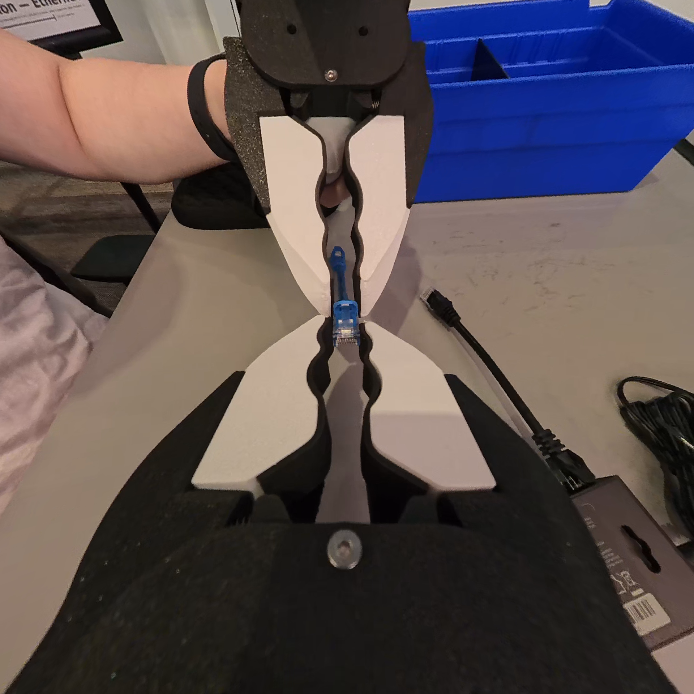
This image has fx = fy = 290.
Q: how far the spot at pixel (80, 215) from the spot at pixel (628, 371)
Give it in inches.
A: Around 90.0 inches.
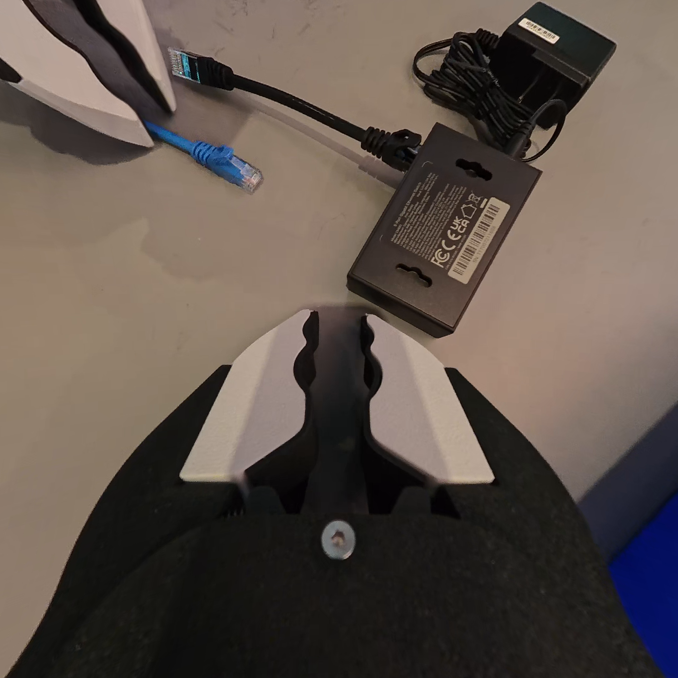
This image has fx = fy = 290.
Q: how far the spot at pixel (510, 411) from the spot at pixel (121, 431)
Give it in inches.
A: Around 7.3 inches.
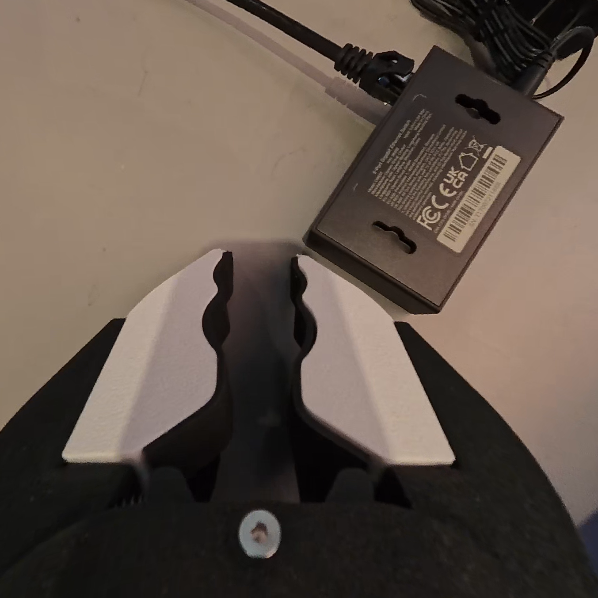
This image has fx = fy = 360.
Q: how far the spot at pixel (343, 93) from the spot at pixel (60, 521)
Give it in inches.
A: Around 7.0 inches.
